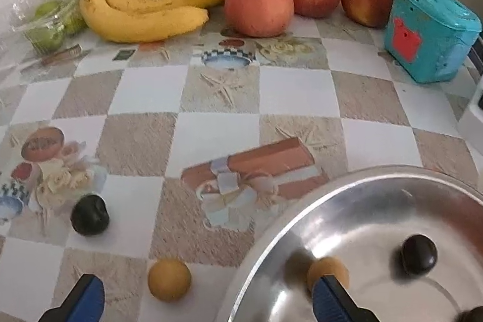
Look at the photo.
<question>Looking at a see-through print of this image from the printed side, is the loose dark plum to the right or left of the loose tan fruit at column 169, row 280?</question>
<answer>left</answer>
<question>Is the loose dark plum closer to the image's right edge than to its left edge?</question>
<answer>no</answer>
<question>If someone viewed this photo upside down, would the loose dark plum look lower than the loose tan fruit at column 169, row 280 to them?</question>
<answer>yes</answer>
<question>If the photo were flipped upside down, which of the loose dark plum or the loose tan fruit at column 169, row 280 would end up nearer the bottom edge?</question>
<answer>the loose dark plum</answer>
